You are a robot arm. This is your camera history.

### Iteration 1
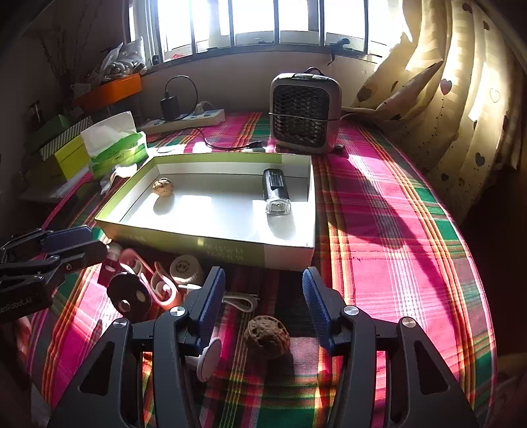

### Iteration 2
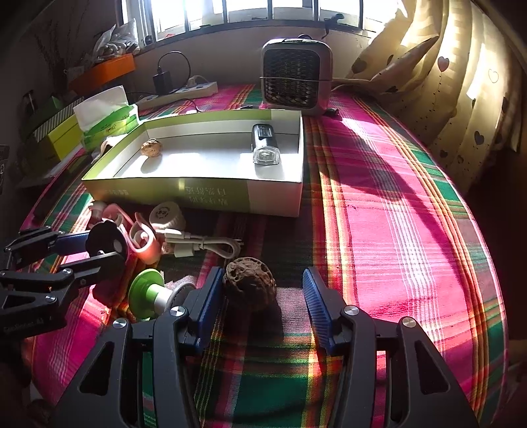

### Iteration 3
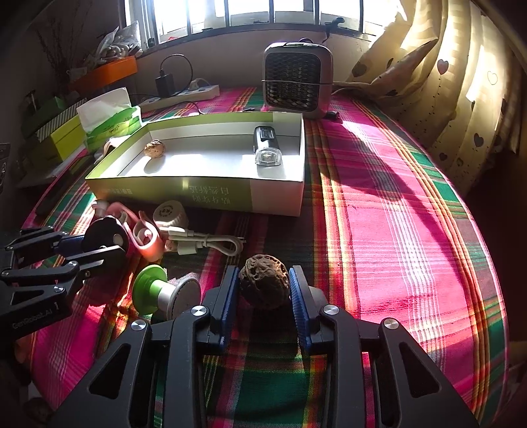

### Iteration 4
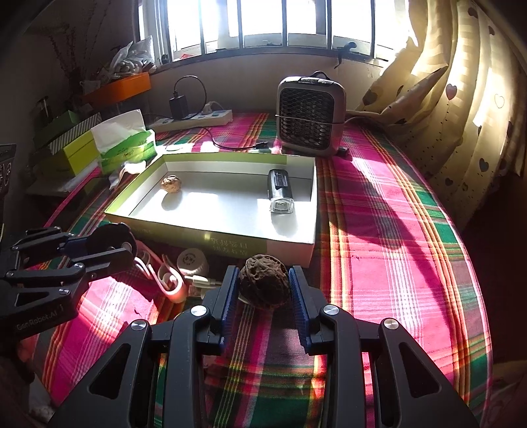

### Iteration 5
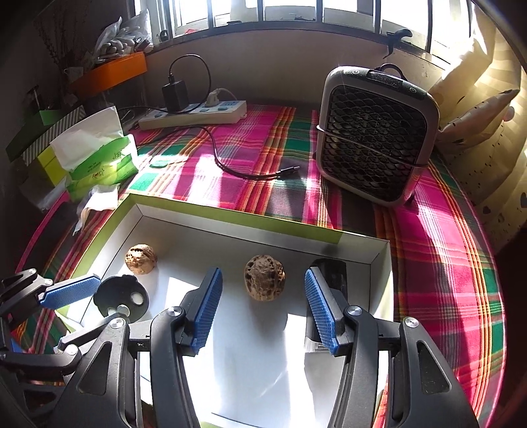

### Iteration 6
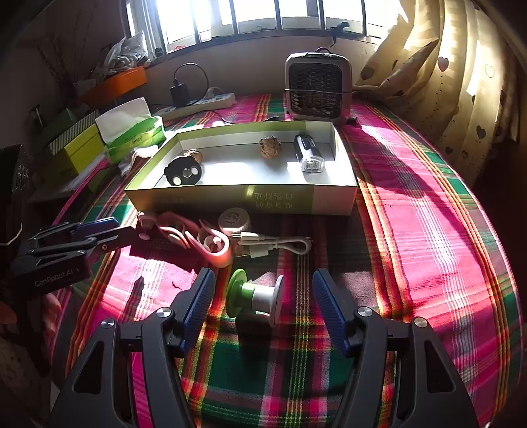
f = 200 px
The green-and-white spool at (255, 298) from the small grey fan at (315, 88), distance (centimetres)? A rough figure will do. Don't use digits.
thirty-two centimetres
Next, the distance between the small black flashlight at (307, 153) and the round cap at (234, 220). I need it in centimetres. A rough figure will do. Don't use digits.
twelve centimetres
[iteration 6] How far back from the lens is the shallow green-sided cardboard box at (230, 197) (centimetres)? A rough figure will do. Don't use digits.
eighteen centimetres
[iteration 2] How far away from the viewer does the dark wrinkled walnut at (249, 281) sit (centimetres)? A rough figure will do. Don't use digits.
ten centimetres
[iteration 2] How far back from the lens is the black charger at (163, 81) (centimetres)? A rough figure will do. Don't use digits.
forty-one centimetres
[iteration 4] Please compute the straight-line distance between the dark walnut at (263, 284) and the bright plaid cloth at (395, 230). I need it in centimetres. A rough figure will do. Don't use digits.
nineteen centimetres
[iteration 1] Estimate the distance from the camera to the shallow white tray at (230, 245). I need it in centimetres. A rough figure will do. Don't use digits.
sixteen centimetres
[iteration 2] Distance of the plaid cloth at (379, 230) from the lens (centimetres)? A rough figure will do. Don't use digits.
fifteen centimetres
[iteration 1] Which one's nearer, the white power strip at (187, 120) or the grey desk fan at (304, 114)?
the grey desk fan
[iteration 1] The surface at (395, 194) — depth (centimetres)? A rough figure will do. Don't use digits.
twenty-four centimetres
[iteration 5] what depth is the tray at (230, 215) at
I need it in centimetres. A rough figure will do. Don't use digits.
sixteen centimetres
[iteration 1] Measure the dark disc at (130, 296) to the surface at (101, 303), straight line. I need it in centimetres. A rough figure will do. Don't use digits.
six centimetres
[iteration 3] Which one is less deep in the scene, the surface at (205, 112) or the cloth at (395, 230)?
the cloth at (395, 230)
